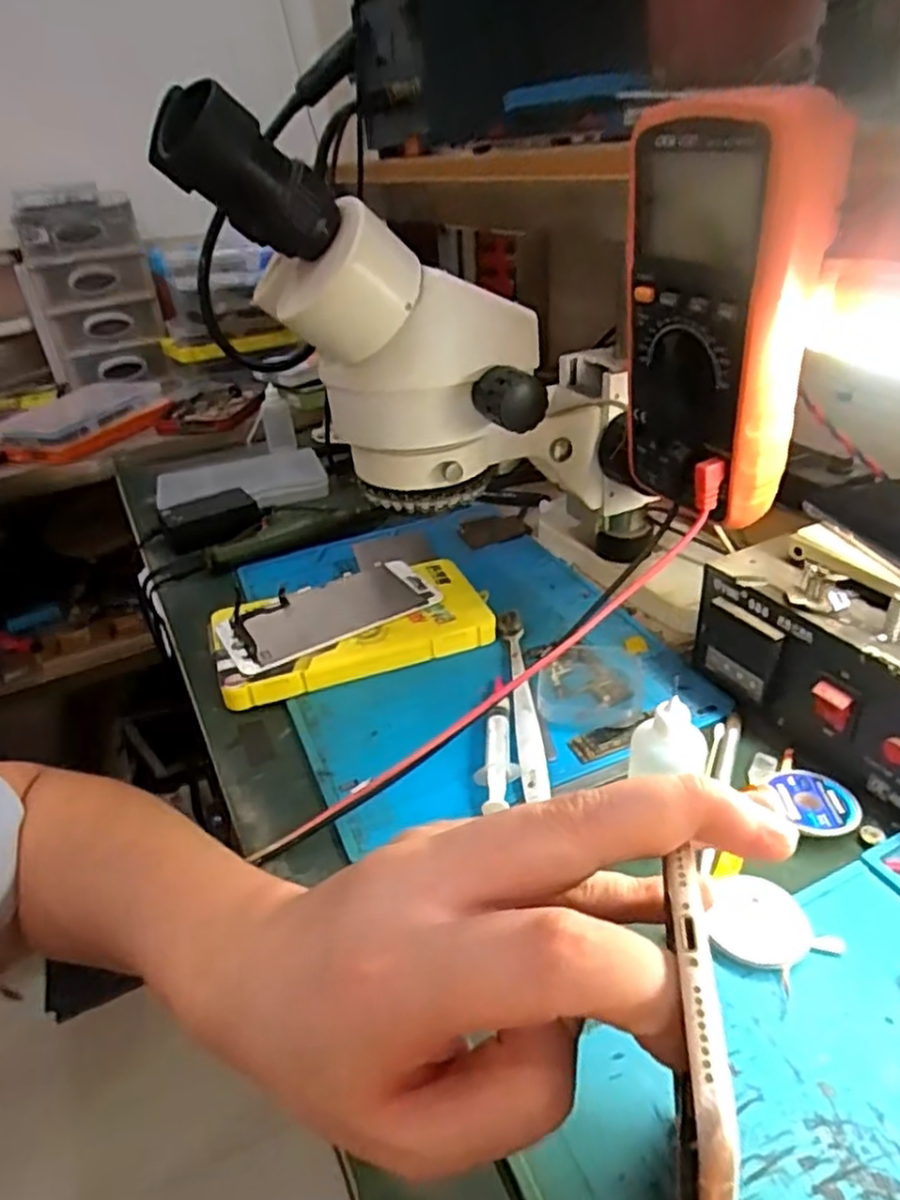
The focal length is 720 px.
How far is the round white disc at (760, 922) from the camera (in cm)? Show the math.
Endpoints: (706, 926), (810, 926)
True span: about 4.6 cm
Span in the image = 810 - 706 = 104 px
Distance from the camera = focal length * true span / span in the image = 720 * 4.6 / 104 = 31.8 cm
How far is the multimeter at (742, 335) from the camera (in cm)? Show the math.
Endpoints: (753, 87), (678, 503)
True span: about 19.8 cm
Span in the image = sqrt((753 - 678)^2 + (503 - 87)^2) = 423 px
Distance from the camera = focal length * true span / span in the image = 720 * 19.8 / 423 = 33.7 cm
